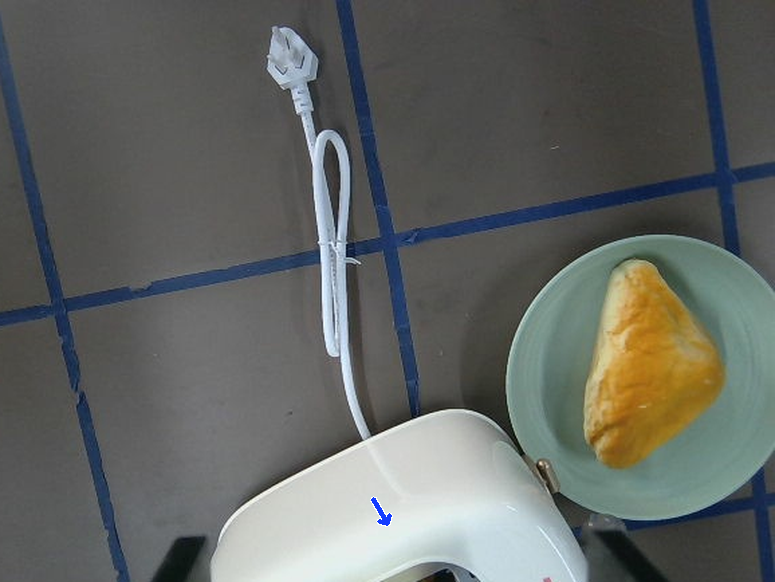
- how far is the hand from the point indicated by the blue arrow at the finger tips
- Close to 6.4 inches.
